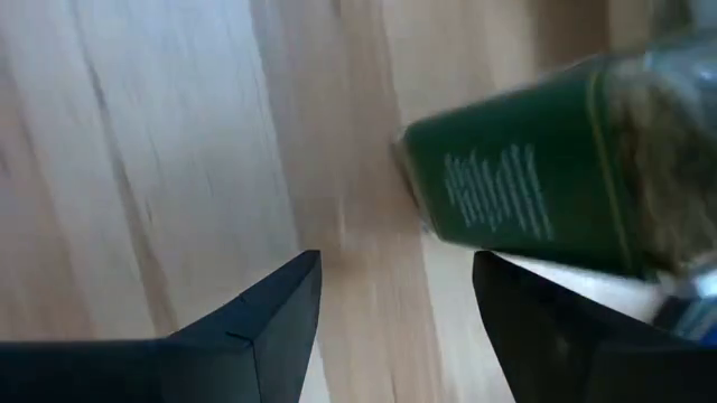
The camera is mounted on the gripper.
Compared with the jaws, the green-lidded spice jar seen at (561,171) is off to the right.
